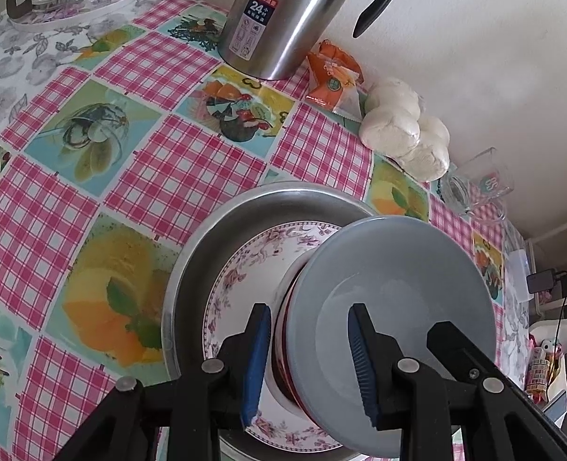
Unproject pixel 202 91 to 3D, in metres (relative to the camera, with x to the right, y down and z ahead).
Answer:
(-0.096, -0.161, 0.301)

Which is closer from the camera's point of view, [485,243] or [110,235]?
[110,235]

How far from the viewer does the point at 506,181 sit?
367 mm

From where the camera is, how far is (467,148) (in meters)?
0.498

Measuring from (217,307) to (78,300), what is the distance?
121mm

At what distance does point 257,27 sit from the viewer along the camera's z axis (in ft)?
0.919

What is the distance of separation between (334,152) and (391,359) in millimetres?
304

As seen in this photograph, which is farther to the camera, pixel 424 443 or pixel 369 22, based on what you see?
pixel 369 22

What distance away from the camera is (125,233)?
0.720 ft

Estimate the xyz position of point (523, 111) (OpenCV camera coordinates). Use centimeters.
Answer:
(44.7, -23.3, 37.1)

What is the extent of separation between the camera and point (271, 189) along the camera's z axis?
0.217m

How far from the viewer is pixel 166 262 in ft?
0.744

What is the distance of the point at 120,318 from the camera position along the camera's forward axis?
0.640 ft

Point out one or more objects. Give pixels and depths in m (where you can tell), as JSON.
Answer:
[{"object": "floral plate", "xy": [243, 287], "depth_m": 0.206}, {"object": "grey-blue bowl", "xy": [398, 319], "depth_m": 0.149}, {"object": "red-rimmed white bowl", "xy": [285, 338]}, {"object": "round metal tray", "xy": [195, 268], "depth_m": 0.178}]

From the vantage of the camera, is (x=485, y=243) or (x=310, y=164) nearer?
(x=310, y=164)

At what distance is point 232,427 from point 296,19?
36.0 centimetres

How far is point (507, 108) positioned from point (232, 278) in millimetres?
554

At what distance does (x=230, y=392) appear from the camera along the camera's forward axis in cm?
6.8
